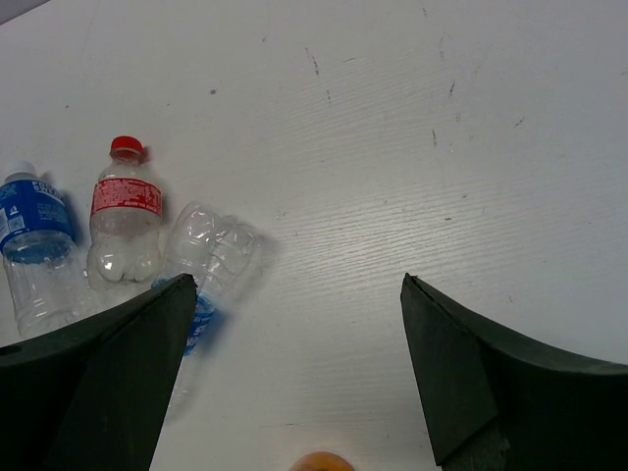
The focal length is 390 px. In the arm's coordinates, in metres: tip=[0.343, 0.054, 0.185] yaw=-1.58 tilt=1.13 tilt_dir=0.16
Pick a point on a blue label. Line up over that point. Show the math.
Blue label: pixel (31, 205)
Where the gripper would land: (378, 304)
Error right in the image: about -0.337 m
Error up in the image: about 0.099 m
Image right, in the arm's axes = (cos(yaw), sin(yaw)) = (cos(-1.58), sin(-1.58)) = (-0.009, -1.000)
Image up, in the arm's axes = (-sin(yaw), cos(yaw)) = (1.000, -0.009)
Move = error right * image right + error up * image up = -0.337 * (-0.009, -1.000) + 0.099 * (1.000, -0.009) = (0.102, 0.336) m
New position = tip + move = (0.343, 0.054) + (0.102, 0.336) = (0.445, 0.390) m
Length of the move = sqrt(0.102^2 + 0.336^2) = 0.351 m
Lined up already (within 0.02 m)? 0.351 >= 0.02, so no
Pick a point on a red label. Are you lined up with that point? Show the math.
Red label: pixel (112, 191)
Where the gripper would land: (378, 304)
Error right in the image: about -0.227 m
Error up in the image: about 0.100 m
Image right, in the arm's axes = (cos(yaw), sin(yaw)) = (cos(-1.58), sin(-1.58)) = (-0.009, -1.000)
Image up, in the arm's axes = (-sin(yaw), cos(yaw)) = (1.000, -0.009)
Move = error right * image right + error up * image up = -0.227 * (-0.009, -1.000) + 0.100 * (1.000, -0.009) = (0.102, 0.226) m
New position = tip + move = (0.343, 0.054) + (0.102, 0.226) = (0.445, 0.280) m
Length of the move = sqrt(0.102^2 + 0.226^2) = 0.248 m
Lined up (within 0.02 m)? 0.248 >= 0.02, so no
